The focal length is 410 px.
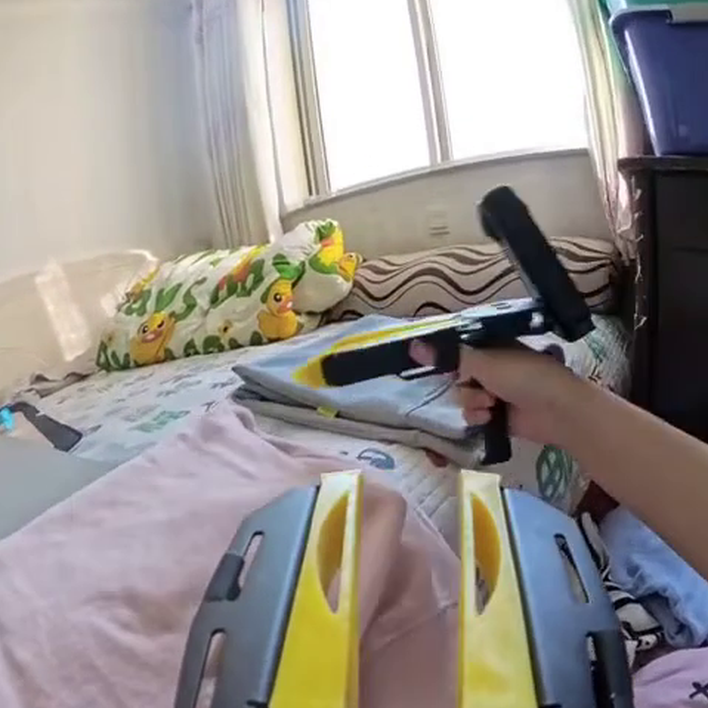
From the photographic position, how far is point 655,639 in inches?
15.65

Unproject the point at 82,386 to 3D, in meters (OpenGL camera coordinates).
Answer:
(-1.251, -0.079, -1.711)

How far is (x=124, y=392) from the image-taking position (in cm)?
123.6

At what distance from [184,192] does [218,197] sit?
1.734ft

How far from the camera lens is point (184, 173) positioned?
2.938 meters

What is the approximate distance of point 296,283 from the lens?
1641 millimetres

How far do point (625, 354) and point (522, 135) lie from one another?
4.204ft

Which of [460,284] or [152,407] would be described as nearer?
[152,407]

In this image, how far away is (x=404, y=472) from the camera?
0.414 meters

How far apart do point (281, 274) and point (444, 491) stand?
4.263 ft

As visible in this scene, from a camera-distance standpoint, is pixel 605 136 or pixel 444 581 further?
pixel 605 136

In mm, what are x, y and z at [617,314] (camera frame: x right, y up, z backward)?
(835, 171, -1186)

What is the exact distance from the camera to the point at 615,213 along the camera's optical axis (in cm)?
119.5

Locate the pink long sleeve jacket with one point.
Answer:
(62, 686)

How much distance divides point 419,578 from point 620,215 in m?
1.364

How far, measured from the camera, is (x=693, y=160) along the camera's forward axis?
2.210 feet

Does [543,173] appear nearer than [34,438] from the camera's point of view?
No

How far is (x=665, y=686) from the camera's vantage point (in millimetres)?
287

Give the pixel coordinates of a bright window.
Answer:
(447, 50)
